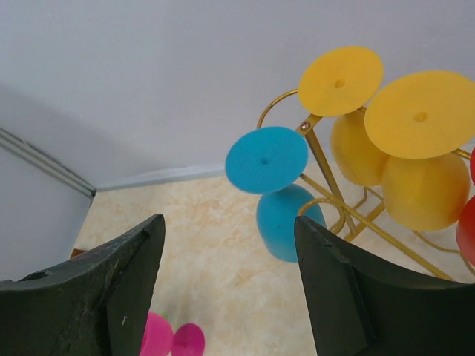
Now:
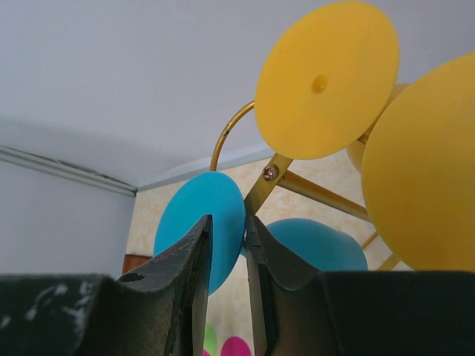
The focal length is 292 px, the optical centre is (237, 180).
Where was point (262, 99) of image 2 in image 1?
[304, 87]
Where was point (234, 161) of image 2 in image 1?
[207, 173]
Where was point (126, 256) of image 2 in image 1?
[75, 250]
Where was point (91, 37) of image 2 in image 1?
[135, 36]
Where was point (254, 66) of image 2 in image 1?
[253, 92]
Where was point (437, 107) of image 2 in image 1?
[398, 92]
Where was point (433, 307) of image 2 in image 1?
on the gripper
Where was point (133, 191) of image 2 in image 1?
[92, 191]
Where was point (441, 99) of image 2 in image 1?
[399, 89]
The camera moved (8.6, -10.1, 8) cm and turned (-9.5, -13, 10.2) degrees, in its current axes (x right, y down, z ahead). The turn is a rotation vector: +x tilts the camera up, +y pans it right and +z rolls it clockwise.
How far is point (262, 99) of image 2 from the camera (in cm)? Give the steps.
In image 1: (304, 87)
Lens distortion: small
With the camera's turn undone = (304, 87) rotated by (9.5, 13, -10.2) degrees = (361, 1)
Shift in x = 361 - 262 = 99 px
Pixels from centre = 361 - 237 = 124 px
Depth = (focal length · move right - pixels from centre · move ahead) / shift = (292 · 8.6 - 124 · 8) / 99 = (2511.2 - 992) / 99 = 1519.2 / 99 = 15.3 cm
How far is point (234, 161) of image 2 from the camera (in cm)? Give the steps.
In image 1: (207, 173)
Lens distortion: small
With the camera's turn undone = (207, 173) rotated by (9.5, 13, -10.2) degrees = (268, 123)
Shift in y = 123 - 161 = -38 px
Pixels from centre = 123 - 180 = -57 px
Depth = (focal length · move down - pixels from centre · move ahead) / shift = (292 · (-10.1) - (-57) · 8) / (-38) = (-2949.2 - (-456)) / (-38) = -2493.2 / (-38) = 65.6 cm
